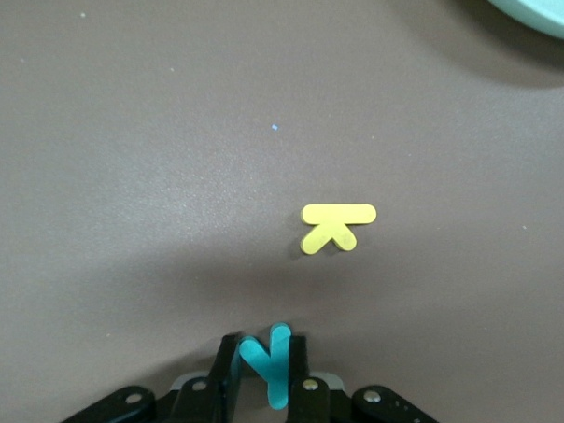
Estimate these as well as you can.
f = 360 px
Q: what depth is the pale green plate at (544, 12) at
a) 0.296 m
b) 0.157 m
A: b
Q: Pixel (418, 77) — depth?
a) 0.068 m
b) 0.178 m
c) 0.110 m
A: b
Q: Is the camera closer to pixel (254, 373) than to pixel (465, 31)?
a) No
b) Yes
A: b
Q: Measure how far pixel (465, 31) and the pale green plate at (544, 12) are from each other.
a) 0.018 m
b) 0.034 m
A: b
Q: How far from pixel (278, 19) is pixel (17, 79)?
a) 0.071 m
b) 0.322 m
c) 0.194 m
d) 0.117 m
A: d
Q: Camera-to-pixel (273, 212) range?
a) 0.096 m
b) 0.282 m
c) 0.165 m
A: c
Q: Find the depth of pixel (17, 79).
a) 0.086 m
b) 0.155 m
A: b
